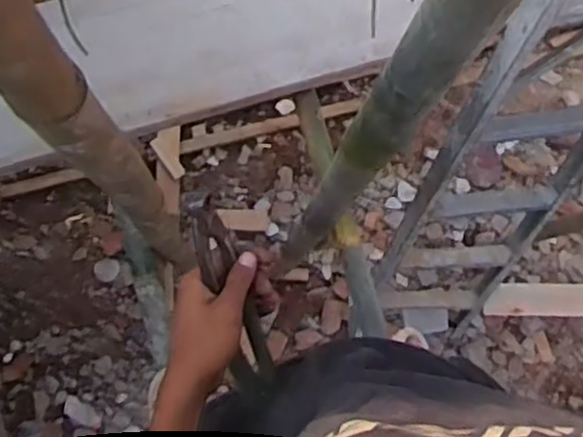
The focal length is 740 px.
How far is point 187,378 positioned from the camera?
23.04 inches

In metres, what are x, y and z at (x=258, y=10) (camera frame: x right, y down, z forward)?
(-0.064, -0.406, 1.443)

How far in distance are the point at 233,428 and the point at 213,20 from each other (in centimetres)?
97.4

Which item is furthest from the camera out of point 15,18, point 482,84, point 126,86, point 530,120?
point 530,120

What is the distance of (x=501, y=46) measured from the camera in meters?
1.560

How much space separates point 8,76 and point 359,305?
1.157m

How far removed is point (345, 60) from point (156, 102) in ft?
1.294

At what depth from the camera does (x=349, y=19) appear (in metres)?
1.502

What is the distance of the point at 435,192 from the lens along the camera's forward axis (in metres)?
2.116

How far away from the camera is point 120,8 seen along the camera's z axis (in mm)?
1393

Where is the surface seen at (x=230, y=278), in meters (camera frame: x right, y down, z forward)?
(-0.050, 0.050, 0.611)

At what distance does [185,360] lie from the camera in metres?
0.585

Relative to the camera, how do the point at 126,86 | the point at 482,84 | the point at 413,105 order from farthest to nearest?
the point at 482,84
the point at 126,86
the point at 413,105

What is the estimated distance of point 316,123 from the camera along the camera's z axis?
161.9 cm

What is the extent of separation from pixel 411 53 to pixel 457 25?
0.083 m

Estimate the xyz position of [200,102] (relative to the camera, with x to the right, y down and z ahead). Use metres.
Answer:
(-0.182, -0.231, 1.479)

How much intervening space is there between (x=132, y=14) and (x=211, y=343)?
974 millimetres

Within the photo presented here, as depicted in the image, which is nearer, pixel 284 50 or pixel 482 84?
pixel 284 50

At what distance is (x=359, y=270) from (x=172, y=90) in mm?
538

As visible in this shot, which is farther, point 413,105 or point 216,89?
point 216,89

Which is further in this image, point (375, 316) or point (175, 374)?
point (375, 316)

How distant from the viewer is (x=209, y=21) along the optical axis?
1436 millimetres

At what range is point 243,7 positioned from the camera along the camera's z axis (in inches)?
56.53
